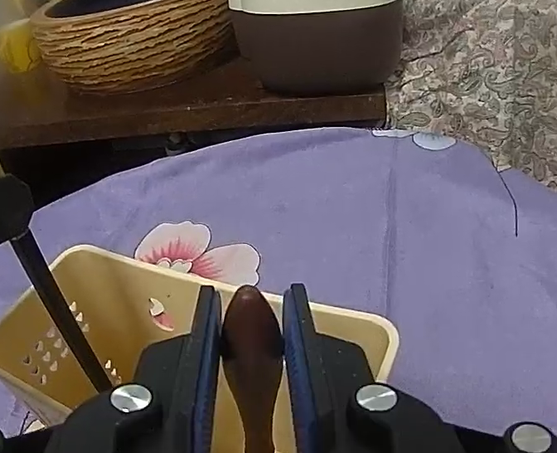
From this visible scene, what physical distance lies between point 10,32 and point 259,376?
1.07 m

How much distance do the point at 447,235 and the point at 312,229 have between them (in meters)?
0.11

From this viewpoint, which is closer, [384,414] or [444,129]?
[384,414]

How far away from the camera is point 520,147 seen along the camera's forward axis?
0.66m

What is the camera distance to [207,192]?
0.49m

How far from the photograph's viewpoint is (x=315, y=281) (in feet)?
1.28

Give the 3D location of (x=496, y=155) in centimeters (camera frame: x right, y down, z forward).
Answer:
(29.5, -9.0, 63.8)

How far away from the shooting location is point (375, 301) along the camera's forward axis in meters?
0.36

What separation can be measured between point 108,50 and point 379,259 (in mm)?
514

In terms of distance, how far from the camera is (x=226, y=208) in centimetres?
46.9

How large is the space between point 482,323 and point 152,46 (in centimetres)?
58.3

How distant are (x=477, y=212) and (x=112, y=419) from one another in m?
0.40

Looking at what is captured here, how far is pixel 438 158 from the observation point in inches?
18.58

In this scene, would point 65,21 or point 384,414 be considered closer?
point 384,414

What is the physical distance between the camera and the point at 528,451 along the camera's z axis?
6.4cm

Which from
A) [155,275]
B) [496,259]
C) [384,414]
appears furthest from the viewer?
[496,259]

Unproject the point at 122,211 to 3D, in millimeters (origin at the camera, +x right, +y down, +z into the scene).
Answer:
(-151, -13, 478)

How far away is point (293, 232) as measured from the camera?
43.3cm

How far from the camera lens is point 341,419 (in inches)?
3.07

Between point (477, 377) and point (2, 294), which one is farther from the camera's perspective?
point (2, 294)

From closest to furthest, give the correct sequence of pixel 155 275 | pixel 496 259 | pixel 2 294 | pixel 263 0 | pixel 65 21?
1. pixel 155 275
2. pixel 496 259
3. pixel 2 294
4. pixel 263 0
5. pixel 65 21

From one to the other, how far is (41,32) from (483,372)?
2.460 feet

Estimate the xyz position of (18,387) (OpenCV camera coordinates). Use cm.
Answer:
(-9.0, 5.9, 15.7)
